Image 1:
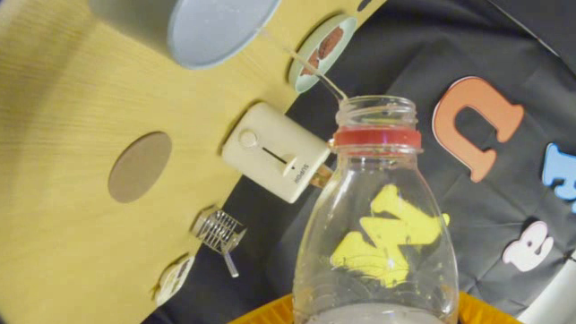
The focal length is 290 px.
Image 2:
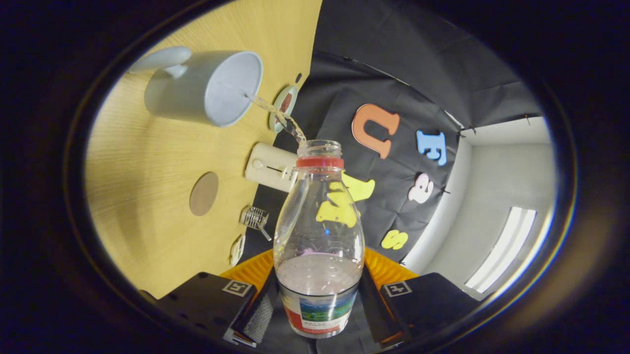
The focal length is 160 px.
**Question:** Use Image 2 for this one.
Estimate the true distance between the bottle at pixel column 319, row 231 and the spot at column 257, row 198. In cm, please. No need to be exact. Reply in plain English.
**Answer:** ~81 cm

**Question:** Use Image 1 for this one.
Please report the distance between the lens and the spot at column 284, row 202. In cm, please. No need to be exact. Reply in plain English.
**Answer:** Somewhere near 85 cm.

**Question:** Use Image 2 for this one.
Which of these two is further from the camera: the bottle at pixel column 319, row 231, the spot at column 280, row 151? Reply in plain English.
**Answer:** The spot at column 280, row 151 sits farther back.

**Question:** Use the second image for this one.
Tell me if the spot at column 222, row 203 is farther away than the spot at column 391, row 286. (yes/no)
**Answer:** yes

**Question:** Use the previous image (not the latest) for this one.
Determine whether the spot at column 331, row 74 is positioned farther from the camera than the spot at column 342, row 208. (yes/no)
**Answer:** yes

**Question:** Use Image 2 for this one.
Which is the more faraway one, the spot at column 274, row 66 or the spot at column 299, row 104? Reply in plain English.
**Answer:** It's the spot at column 299, row 104.

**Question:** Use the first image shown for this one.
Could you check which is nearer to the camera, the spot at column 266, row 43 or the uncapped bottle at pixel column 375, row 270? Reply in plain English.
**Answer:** Going with the uncapped bottle at pixel column 375, row 270.

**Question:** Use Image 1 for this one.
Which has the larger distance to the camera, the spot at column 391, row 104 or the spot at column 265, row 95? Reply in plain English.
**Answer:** The spot at column 265, row 95 is the farther one.

